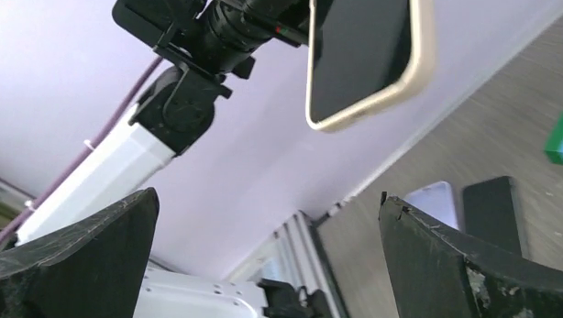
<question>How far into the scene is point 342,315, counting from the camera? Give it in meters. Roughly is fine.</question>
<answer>0.61</answer>
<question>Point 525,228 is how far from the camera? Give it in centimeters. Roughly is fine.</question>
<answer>49</answer>
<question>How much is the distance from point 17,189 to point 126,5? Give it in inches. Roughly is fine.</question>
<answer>22</answer>
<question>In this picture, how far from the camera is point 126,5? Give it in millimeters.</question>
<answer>318</answer>
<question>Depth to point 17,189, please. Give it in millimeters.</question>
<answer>715</answer>
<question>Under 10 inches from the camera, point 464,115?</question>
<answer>No.</answer>
